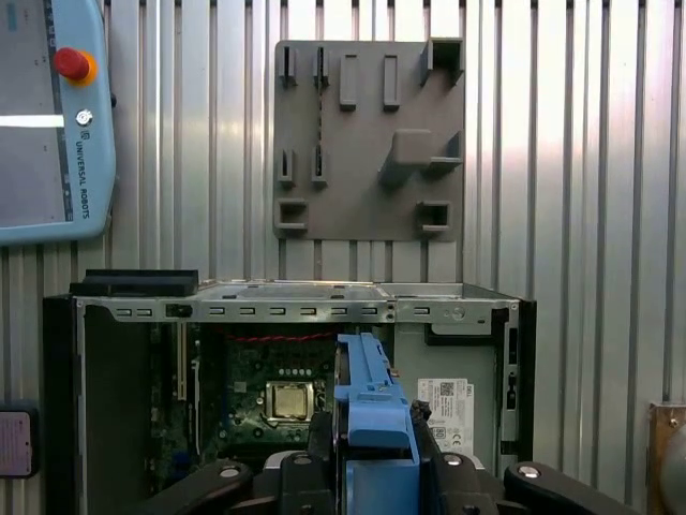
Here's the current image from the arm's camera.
How far is pixel (204, 281) from me, looking through this camera?
(A) 0.21 m
(B) 0.99 m
(C) 0.46 m
(C)
How far back from the lens is pixel (354, 423)?
(A) 0.07 m
(B) 0.12 m
(B)
How much distance separates the camera from pixel (15, 234)?
(A) 0.44 m
(B) 0.26 m
(A)
Find the distance between pixel (420, 258) and the camera.
(A) 0.48 m
(B) 0.98 m
(C) 4.20 m
(D) 2.03 m
(A)
Pixel (167, 465) — depth?
(A) 0.31 m
(B) 0.46 m
(C) 0.21 m
(B)
Work out how far pixel (369, 119) is from the camera's viewpoint.
(A) 0.87 m
(B) 0.46 m
(B)
Depth estimate for pixel (477, 296), please.
(A) 0.86 m
(B) 0.19 m
(C) 0.40 m
(C)
